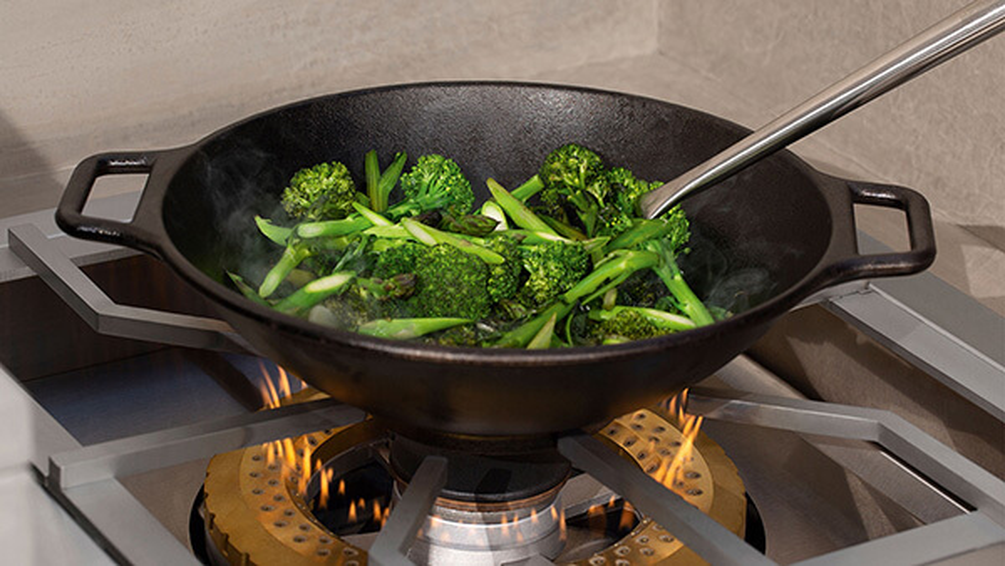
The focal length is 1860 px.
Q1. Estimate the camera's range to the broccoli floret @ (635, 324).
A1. That's 91.8 cm.

